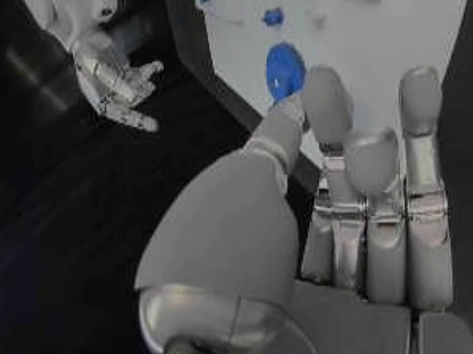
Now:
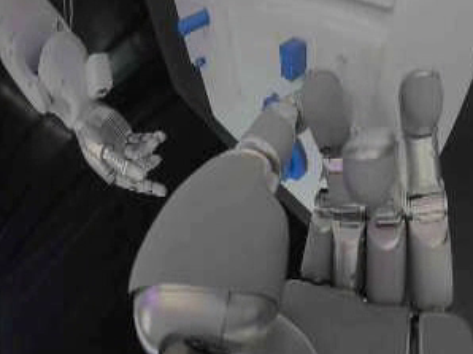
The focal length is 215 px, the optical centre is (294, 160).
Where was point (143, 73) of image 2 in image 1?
[150, 50]
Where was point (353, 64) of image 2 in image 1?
out of view
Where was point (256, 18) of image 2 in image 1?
out of view
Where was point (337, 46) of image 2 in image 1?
out of view
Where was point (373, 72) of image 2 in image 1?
out of view
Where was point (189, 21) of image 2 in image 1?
out of view
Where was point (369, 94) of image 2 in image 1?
out of view
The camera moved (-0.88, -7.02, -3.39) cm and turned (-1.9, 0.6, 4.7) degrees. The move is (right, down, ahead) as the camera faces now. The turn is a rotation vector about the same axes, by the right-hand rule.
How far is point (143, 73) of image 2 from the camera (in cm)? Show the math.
In image 1: (150, 50)
Lens distortion: too large to triangulate
Depth: about 101.2 cm
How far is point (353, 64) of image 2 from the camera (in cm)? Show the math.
In image 1: out of view, so can't triangulate
Depth: about 12.9 cm
